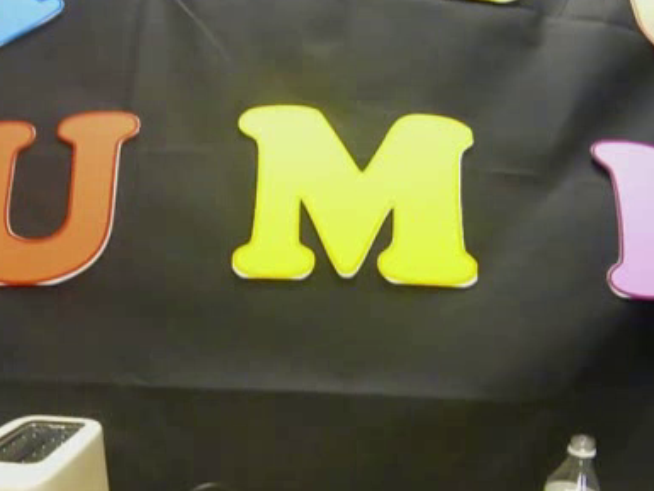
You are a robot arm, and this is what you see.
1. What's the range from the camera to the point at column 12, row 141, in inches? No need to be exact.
28 in
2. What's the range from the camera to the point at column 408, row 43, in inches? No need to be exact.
32 in
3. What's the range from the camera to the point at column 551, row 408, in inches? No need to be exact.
28 in
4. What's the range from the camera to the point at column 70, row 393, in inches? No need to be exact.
26 in
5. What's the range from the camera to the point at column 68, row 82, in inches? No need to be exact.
29 in
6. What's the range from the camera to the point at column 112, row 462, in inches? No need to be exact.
26 in
